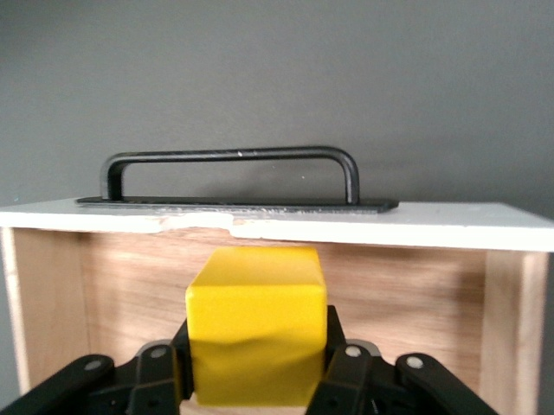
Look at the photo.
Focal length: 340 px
> From where this photo was taken, how far away is pixel [74, 151]?
It's 38.0 centimeters away.
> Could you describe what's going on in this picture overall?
A black gripper is holding a yellow block in front of a light wooden box-like structure with a white top. A black handle on a flat base sits on the white top, and the background is plain grey.
> Tell me the distance between the camera and pixel [138, 67].
Approximately 33.9 centimeters.
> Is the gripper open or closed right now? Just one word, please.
Closed
> Who's farther from the camera here, the block at [257, 323] or the handle at [229, 156]?
The handle, by depth.
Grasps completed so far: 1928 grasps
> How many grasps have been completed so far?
So far, 1928 grasps have been completed.
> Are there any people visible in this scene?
No, there are no people in view.
> Pixel [147, 277] is how far from the handle at [229, 156]?
Around 13.3 centimeters, point to point.
